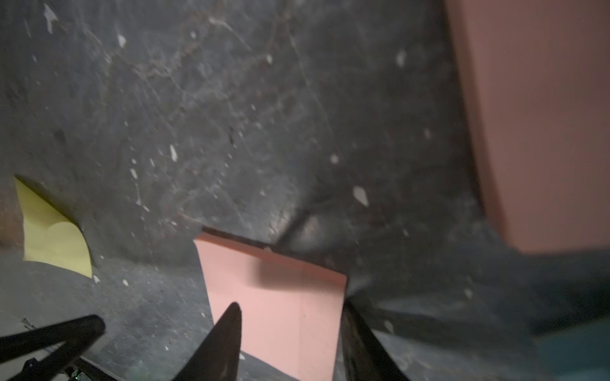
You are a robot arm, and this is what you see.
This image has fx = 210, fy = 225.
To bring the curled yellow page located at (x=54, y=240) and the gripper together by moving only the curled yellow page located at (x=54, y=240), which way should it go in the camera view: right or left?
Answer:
right
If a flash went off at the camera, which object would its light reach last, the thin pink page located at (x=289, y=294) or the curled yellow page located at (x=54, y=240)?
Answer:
the curled yellow page
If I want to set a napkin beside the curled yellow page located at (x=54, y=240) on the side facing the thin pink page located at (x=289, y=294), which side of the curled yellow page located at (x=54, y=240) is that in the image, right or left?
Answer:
right
